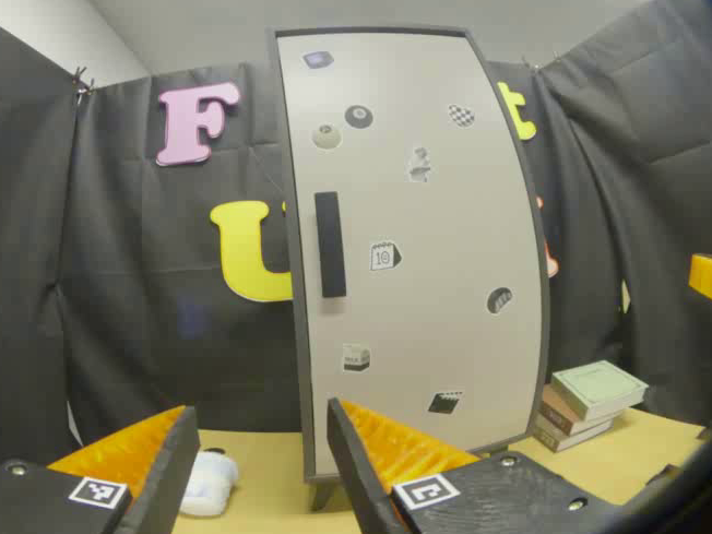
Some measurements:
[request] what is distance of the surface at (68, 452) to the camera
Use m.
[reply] 0.628 metres
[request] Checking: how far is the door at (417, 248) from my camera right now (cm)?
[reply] 45.3 centimetres
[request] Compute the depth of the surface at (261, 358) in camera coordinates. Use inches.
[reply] 34.2 inches
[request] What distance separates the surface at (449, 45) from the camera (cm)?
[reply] 50.7 centimetres
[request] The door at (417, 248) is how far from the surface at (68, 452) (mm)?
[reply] 1113 millimetres
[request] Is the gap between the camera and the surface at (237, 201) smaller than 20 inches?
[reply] No
